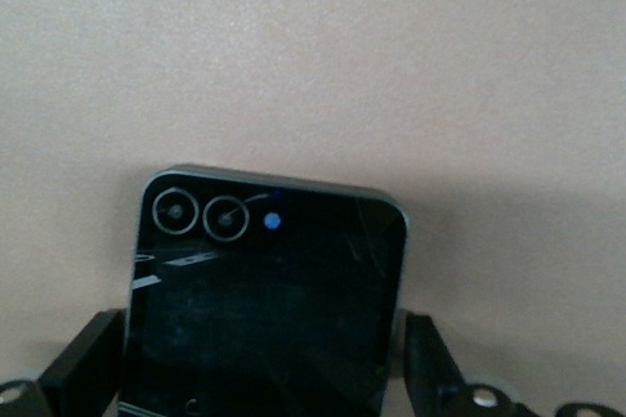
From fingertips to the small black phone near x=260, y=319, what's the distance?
3.4 cm.
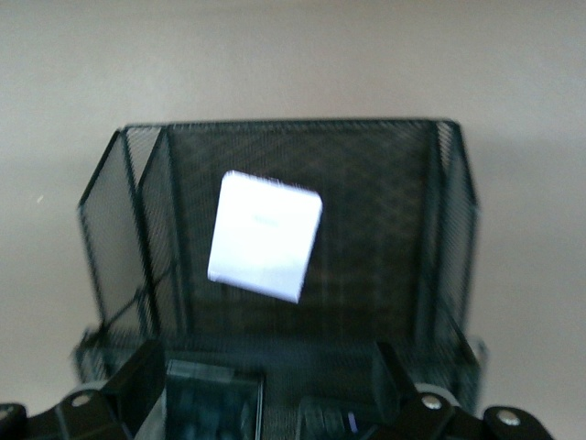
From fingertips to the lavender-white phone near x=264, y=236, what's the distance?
10.6 cm.
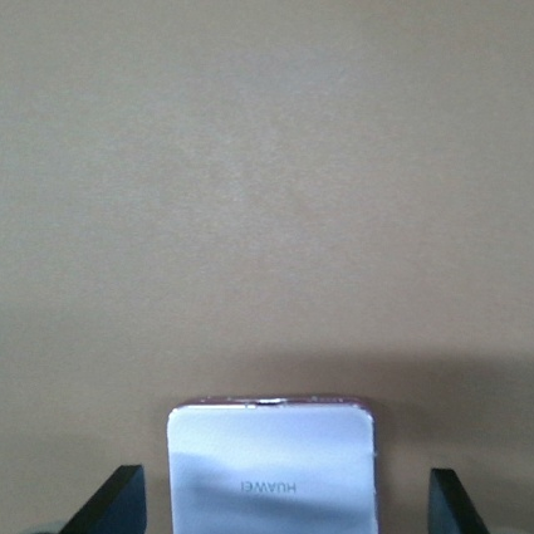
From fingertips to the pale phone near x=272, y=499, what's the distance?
1.6 cm.
